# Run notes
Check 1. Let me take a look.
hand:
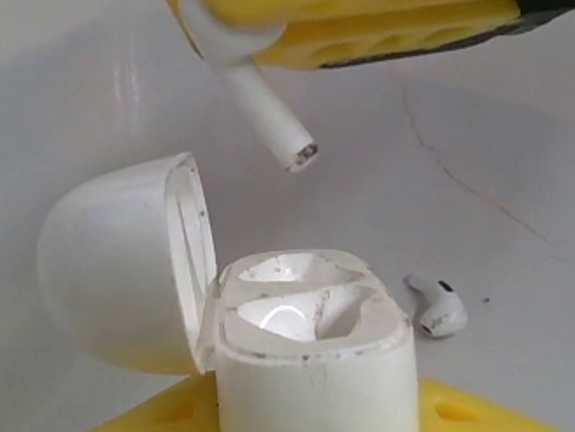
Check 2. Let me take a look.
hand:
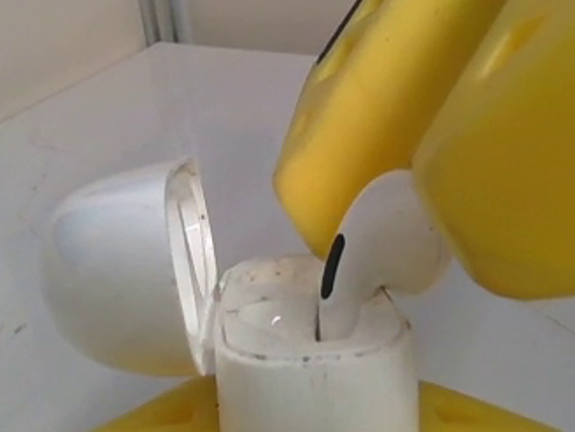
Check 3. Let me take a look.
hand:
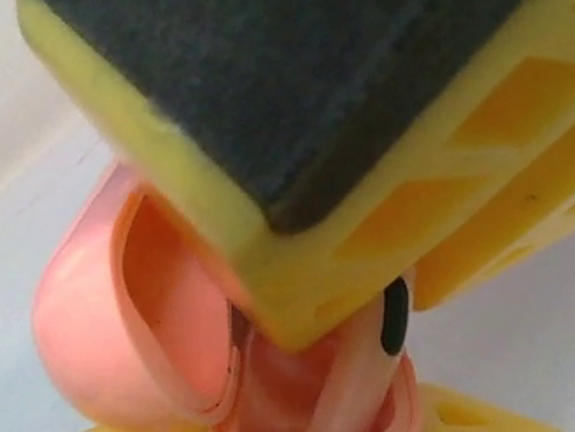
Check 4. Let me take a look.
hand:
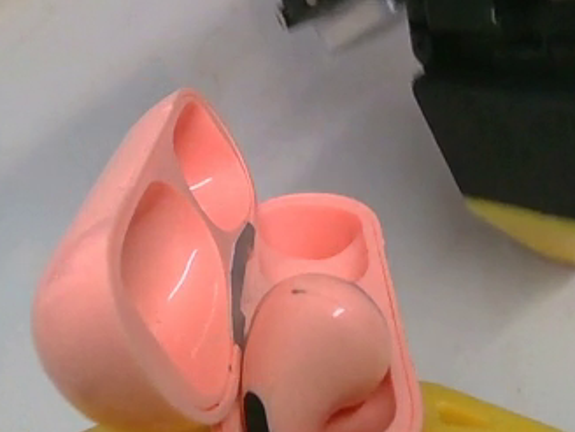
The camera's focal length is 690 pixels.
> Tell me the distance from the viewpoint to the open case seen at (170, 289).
7.7 centimeters
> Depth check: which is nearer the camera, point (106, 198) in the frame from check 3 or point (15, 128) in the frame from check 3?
point (106, 198) in the frame from check 3
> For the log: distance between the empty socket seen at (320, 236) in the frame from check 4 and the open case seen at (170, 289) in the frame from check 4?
3.6 centimeters
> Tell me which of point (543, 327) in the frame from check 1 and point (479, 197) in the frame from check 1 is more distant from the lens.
point (479, 197) in the frame from check 1
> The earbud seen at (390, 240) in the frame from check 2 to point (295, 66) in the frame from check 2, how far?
58.7 centimeters
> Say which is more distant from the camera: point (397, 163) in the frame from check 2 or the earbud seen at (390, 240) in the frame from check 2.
point (397, 163) in the frame from check 2
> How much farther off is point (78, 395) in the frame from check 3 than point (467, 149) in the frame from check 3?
2.2 centimeters
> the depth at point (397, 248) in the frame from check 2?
7.5 centimeters
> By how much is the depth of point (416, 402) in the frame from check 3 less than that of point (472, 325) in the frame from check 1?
17.8 centimeters
